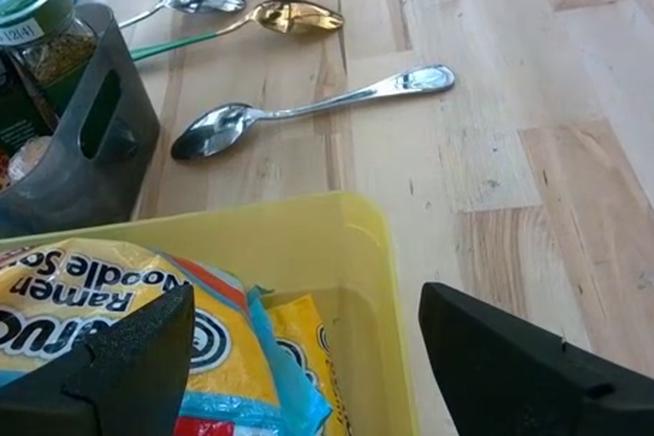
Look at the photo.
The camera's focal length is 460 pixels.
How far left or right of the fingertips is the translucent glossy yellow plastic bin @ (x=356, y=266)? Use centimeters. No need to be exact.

Looks like 3 cm right.

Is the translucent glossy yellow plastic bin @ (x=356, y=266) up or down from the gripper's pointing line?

Move the gripper down.

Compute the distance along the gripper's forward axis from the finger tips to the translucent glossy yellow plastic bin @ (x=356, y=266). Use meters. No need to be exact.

Still 0.09 m.

